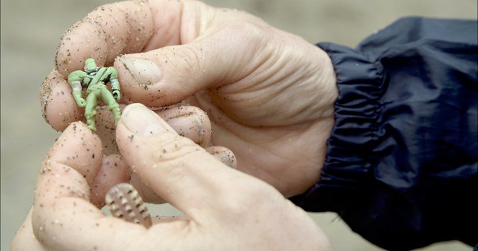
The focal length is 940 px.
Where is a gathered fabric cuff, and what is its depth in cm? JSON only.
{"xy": [348, 132], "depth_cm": 43.4}
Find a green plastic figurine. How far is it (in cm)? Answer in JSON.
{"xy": [96, 90], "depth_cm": 36.6}
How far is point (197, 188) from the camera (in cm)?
32.4
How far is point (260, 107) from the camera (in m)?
0.42
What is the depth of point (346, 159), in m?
0.43
